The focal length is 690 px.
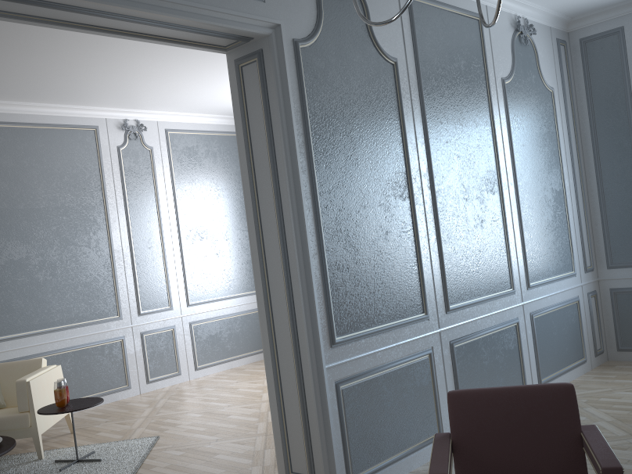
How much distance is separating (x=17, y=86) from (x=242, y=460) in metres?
3.43

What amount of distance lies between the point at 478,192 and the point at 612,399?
1599 mm

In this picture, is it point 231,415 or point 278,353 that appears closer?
point 278,353

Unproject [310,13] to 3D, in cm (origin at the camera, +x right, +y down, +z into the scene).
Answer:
(-3, -107, 333)

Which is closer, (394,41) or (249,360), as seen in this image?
(394,41)

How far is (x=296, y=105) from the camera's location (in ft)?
10.5

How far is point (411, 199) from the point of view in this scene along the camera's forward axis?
150 inches

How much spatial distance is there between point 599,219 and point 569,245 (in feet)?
1.63

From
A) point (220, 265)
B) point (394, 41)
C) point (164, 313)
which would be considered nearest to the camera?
point (394, 41)

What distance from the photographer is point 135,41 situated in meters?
4.72

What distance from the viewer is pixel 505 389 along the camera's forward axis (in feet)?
8.24

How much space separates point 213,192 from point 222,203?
0.17 meters

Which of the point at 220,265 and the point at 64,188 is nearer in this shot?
the point at 64,188

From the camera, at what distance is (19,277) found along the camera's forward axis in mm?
5827

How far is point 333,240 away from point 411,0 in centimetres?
195

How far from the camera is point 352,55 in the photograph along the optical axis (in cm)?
354

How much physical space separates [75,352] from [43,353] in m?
0.30

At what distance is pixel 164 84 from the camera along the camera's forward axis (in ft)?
19.5

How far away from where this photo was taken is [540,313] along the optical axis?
479cm

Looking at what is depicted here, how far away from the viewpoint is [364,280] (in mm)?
3444

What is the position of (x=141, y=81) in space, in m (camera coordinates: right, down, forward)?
(-1.46, -1.29, 5.77)

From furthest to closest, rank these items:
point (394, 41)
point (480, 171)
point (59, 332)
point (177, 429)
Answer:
point (59, 332)
point (177, 429)
point (480, 171)
point (394, 41)

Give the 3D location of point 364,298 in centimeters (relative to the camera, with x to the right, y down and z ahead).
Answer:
(24, 30, 343)
